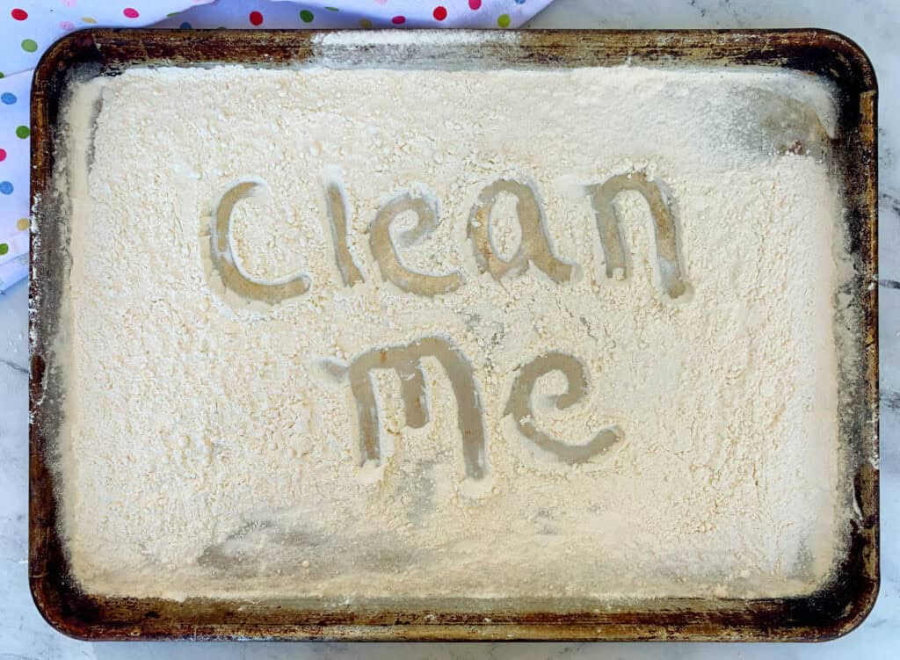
**So how far away from us is the baking tray in this picture, in inches? No need to be exact.**
Approximately 19 in

**So how far away from us is the surface at (693, 288) in this picture, in inches? No need to be exact.**
Approximately 19 in

**So how far away from us is the surface at (438, 239) in this picture, in inches? No need to be exact.**
Approximately 19 in

**So how far away from us is the surface at (670, 155) in this picture, in inches? No need to be exact.**
Approximately 19 in

**So how far away from us is the surface at (371, 354) in this picture, in inches? No need to be exact.**
Approximately 19 in

**Length of the straight line joining the surface at (670, 155) and the baking tray @ (470, 616), in inches? No need to be exact.**
Approximately 11 in

